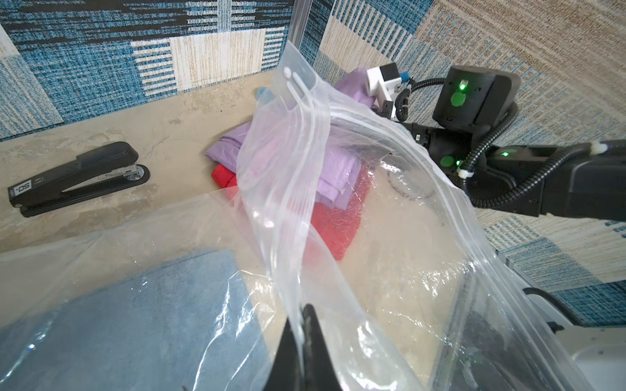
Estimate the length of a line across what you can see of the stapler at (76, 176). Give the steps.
True size ≈ 6.1 cm
Opposite edges: (72, 161), (83, 201)
Size in pixels = √((83 − 72)² + (201 − 161)²) = 41 px
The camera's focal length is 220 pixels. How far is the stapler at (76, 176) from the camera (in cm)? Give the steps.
Depth = focal length × true size / size in pixels = 220 × 6.1 / 41 = 32.7 cm
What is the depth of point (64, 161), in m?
0.354
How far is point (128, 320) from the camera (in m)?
0.244
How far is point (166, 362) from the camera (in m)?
0.239
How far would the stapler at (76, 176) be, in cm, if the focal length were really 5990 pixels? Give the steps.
Depth = focal length × true size / size in pixels = 5990 × 6.1 / 41 = 891.2 cm
